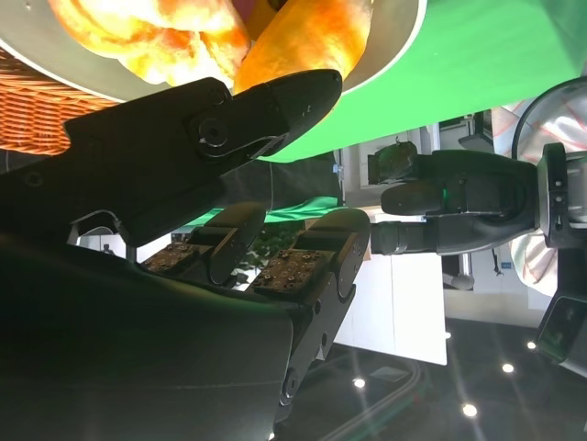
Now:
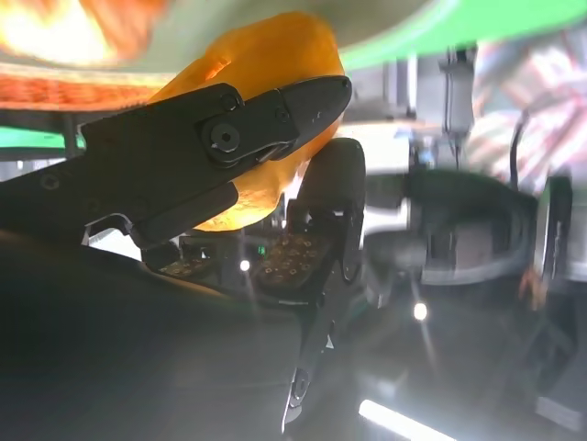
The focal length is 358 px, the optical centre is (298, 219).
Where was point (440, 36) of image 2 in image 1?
[457, 104]
